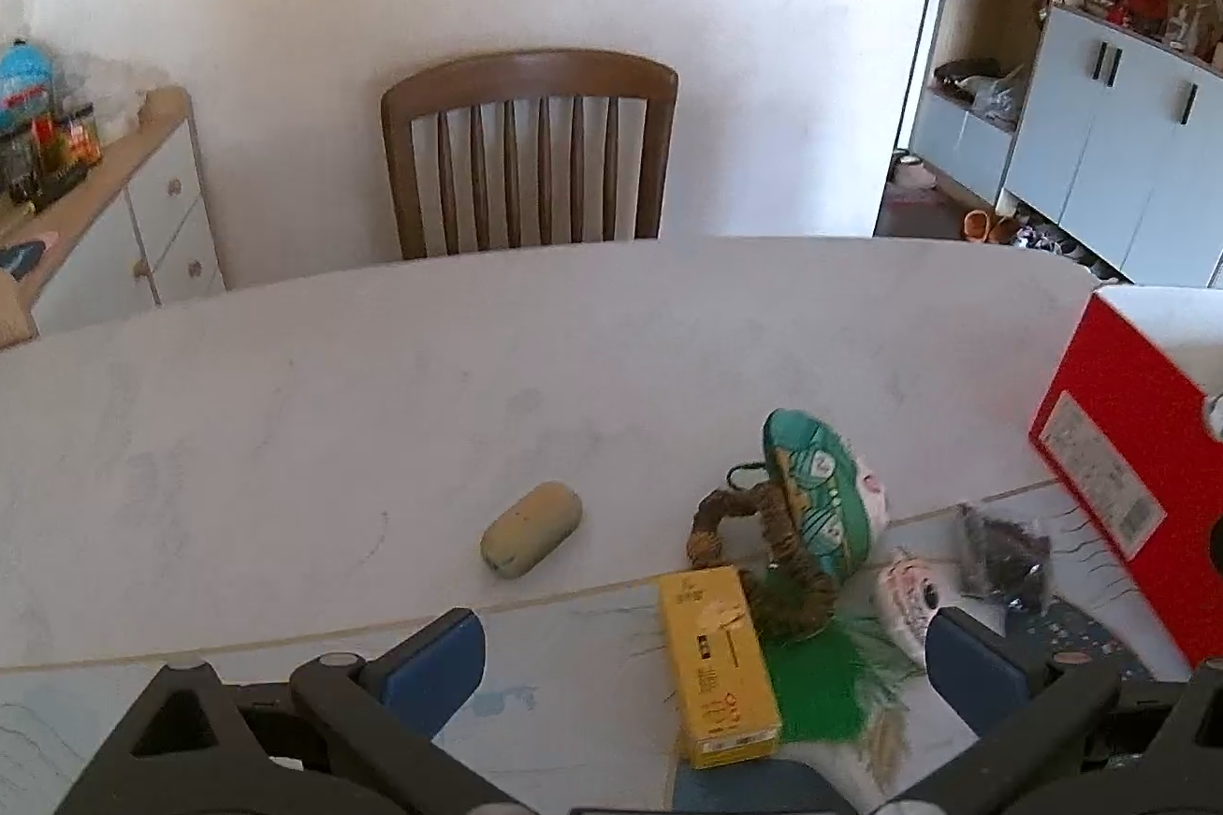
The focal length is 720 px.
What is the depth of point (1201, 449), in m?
0.284
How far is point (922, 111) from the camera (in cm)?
268.8
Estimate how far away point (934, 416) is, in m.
0.417
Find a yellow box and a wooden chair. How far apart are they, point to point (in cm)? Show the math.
Yellow box: at (720, 681), depth: about 24.7 cm
Wooden chair: at (528, 152), depth: about 101.8 cm
Difference across the image: about 62.2 cm
Depth difference = 101.8 - 24.7 = 77.1 cm
Total distance = sqrt(difference across the image^2 + depth difference^2) = sqrt(62.2^2 + 77.1^2) = 99.1 cm
